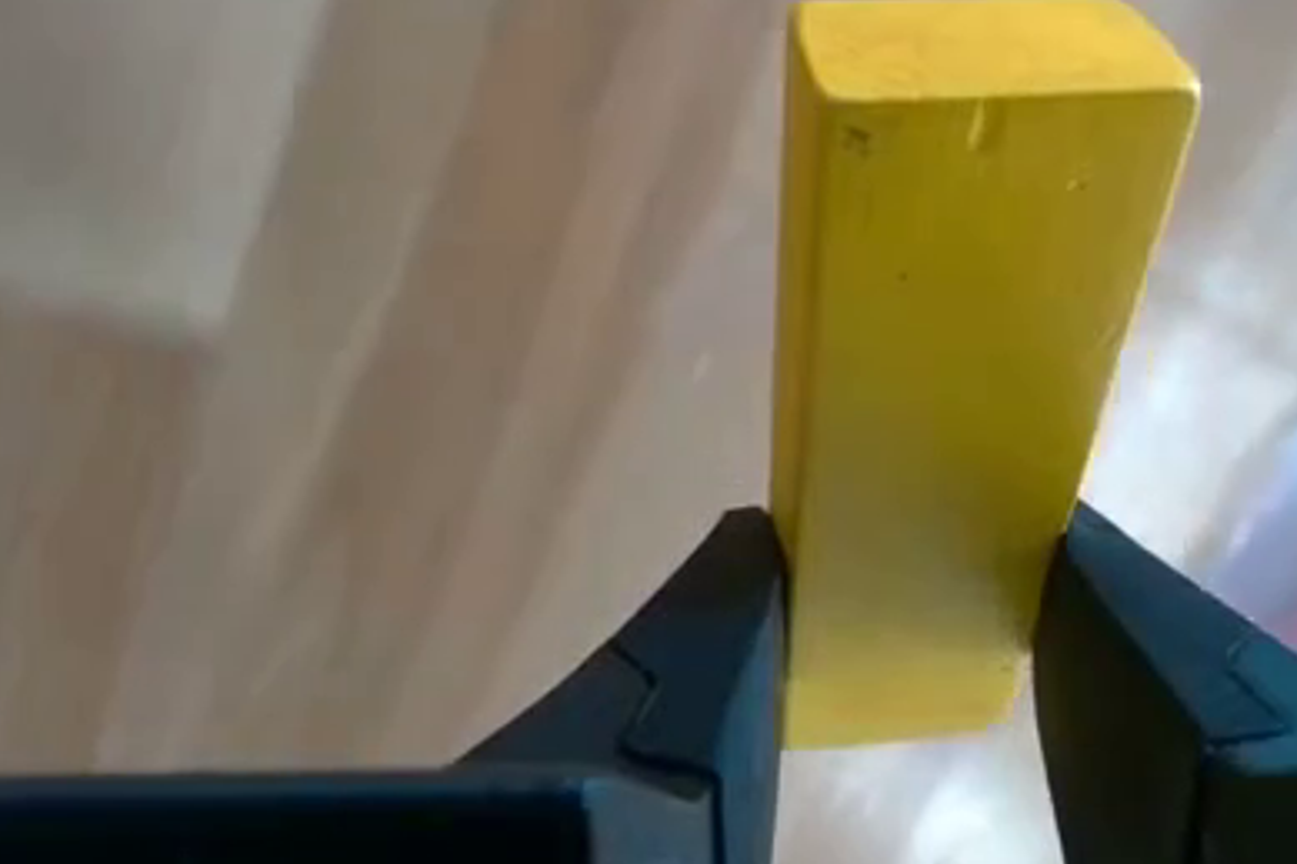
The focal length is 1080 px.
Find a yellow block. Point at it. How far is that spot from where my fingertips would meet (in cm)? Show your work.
Where the fingertips would meet: at (896, 550), depth ≈ 10.9 cm
Yellow block: at (991, 111), depth ≈ 6.6 cm
Ahead = object depth - fingertip depth = 6.6 - 10.9 = -4.3 cm
Right of the fingertips ≈ 0.2 cm
Down from the fingertips ≈ -3.4 cm
Straight-line distance = sqrt(ahead^2 + right^2 + down^2) = sqrt((-4.3)^2 + 0.2^2 + (-3.4)^2) = 5.5 cm
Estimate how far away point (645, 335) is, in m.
0.16
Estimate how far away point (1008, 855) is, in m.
0.27
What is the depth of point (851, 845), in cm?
23.5
